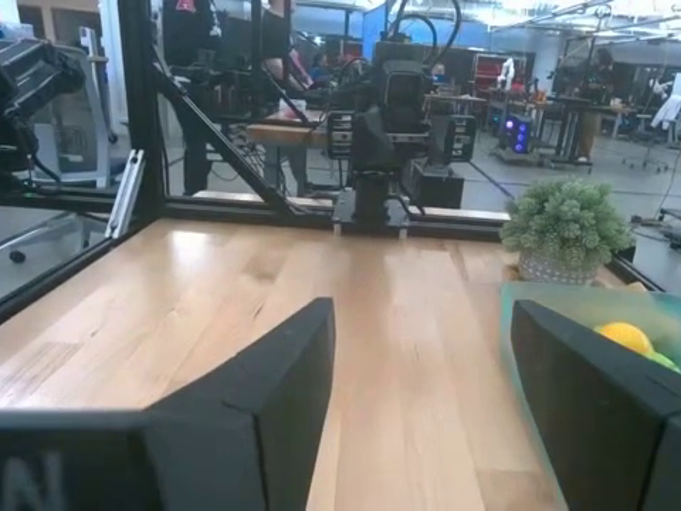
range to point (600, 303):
44.3 cm.
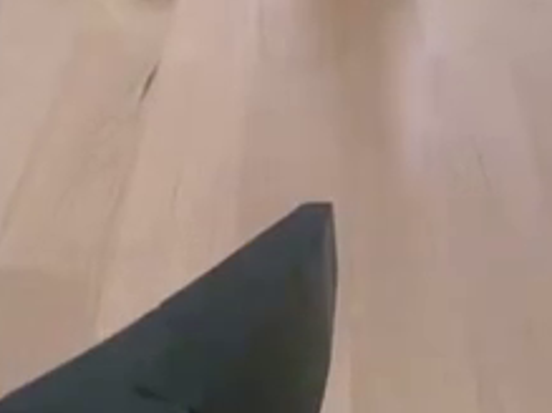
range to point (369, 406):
30.3 cm.
